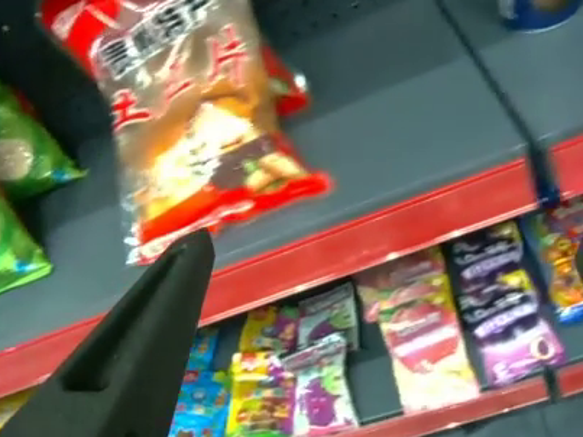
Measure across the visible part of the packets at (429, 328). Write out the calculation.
True size: about 11.0 cm
Opposite edges: (385, 341), (459, 321)
Size in pixels = sqrt((459 - 385)^2 + (341 - 321)^2) = 77 px
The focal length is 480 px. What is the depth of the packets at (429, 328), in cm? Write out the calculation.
Depth = focal length * true size / size in pixels = 480 * 11.0 / 77 = 68.6 cm
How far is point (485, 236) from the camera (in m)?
0.755
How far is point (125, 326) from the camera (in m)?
0.092
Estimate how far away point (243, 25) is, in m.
0.376
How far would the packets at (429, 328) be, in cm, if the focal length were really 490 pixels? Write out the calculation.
Depth = focal length * true size / size in pixels = 490 * 11.0 / 77 = 70.0 cm
